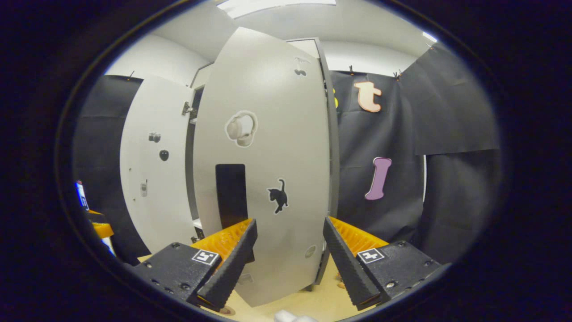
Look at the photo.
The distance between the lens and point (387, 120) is 0.698m.
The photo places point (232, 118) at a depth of 0.186m.
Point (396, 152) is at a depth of 0.684m.
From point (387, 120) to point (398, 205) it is 0.615m.
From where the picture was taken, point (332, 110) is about 0.287m away.
